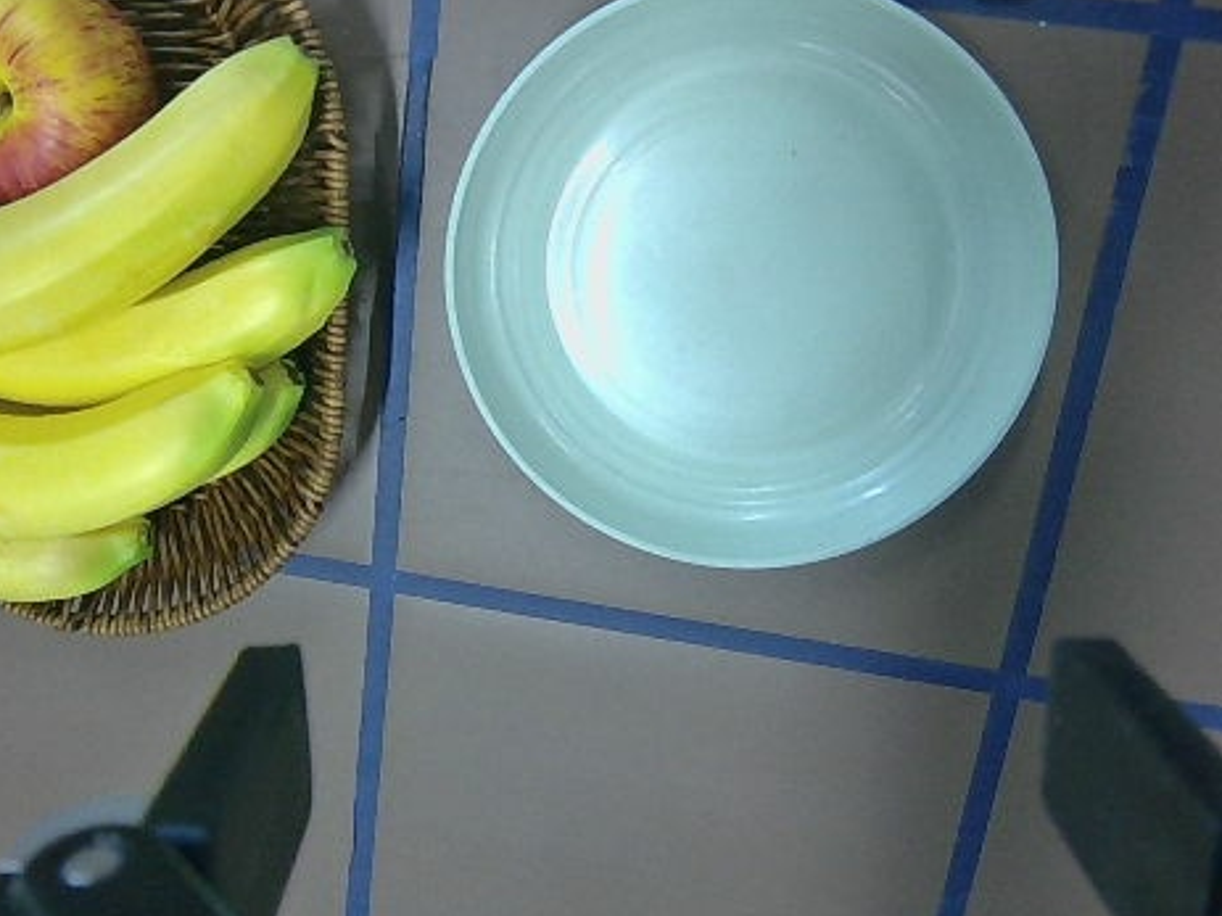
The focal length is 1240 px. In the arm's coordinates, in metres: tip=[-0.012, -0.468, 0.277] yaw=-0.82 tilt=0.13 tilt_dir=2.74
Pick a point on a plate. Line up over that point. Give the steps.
Plate: pixel (750, 267)
Where the gripper would land: (731, 278)
Gap right in the picture ≈ 0.007 m
Gap up in the picture ≈ 0.004 m
Picture right, in the arm's axes = (cos(yaw), sin(yaw)) = (cos(-0.82), sin(-0.82)) = (0.682, -0.731)
Picture up, in the arm's axes = (-sin(yaw), cos(yaw)) = (0.731, 0.682)
Move = gap right × picture right + gap up × picture up = 0.007 × (0.682, -0.731) + 0.004 × (0.731, 0.682) = (0.008, -0.002) m
New position = tip + move = (-0.012, -0.468) + (0.008, -0.002) = (-0.004, -0.470) m
Distance to move = √(0.008² + (-0.002)²) = 0.008 m
Already lined up (within 0.02 m)? 0.008 < 0.02, so yes
